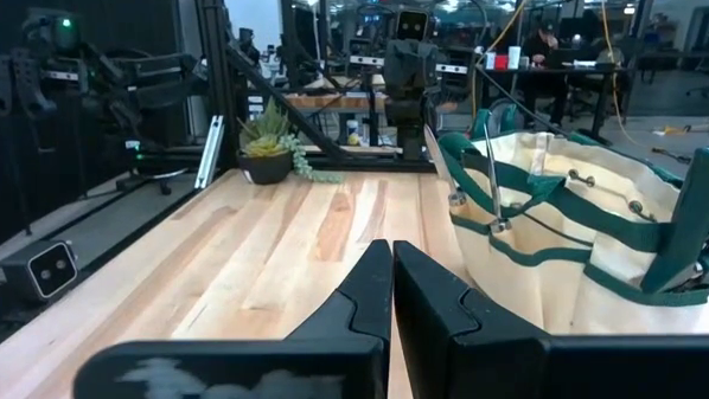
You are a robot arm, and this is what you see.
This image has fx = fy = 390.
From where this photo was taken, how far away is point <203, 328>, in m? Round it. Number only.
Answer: 0.35
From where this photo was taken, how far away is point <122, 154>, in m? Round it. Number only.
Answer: 0.80
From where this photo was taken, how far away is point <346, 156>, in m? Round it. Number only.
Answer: 0.75
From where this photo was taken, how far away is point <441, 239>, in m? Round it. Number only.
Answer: 0.49
